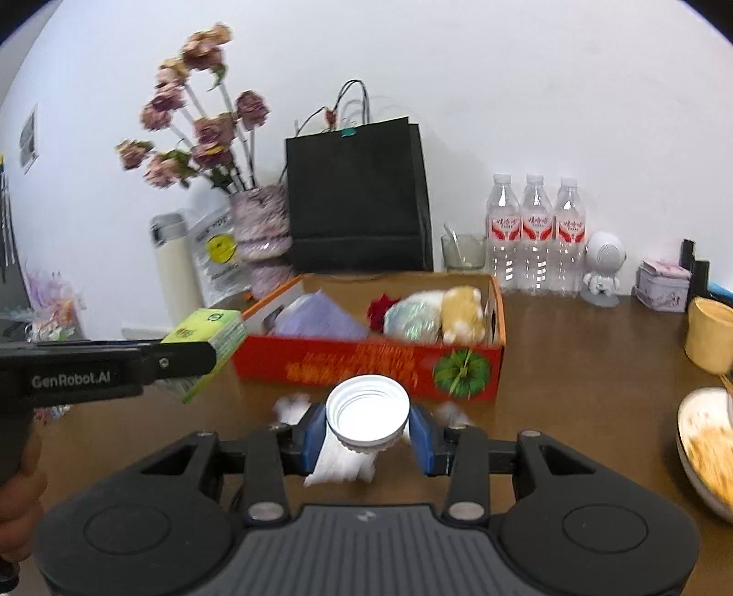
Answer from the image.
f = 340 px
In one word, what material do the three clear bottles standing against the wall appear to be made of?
Plastic
I need to know which is nearer the camera, the spot at (425, 369) or the white plastic lid @ (367, 411).
the white plastic lid @ (367, 411)
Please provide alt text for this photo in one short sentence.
A gripper holds a round white object above a brown table set with flowers, a black bag, bottles and an open box.
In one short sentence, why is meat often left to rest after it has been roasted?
Resting helps the meat retain its juices when it is carved.
Depth-wise, the spot at (317, 278) or the spot @ (316, 321): which comes first?
the spot @ (316, 321)
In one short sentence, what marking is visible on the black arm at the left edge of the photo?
The arm bears the text "GenRobot.AI" in light lettering.
camera-to-spot at (110, 225) minus camera-to-spot at (373, 183)? (in inches)
15.6 in
Which is the far one, the spot at (310, 123) or the spot at (407, 305)?
the spot at (310, 123)
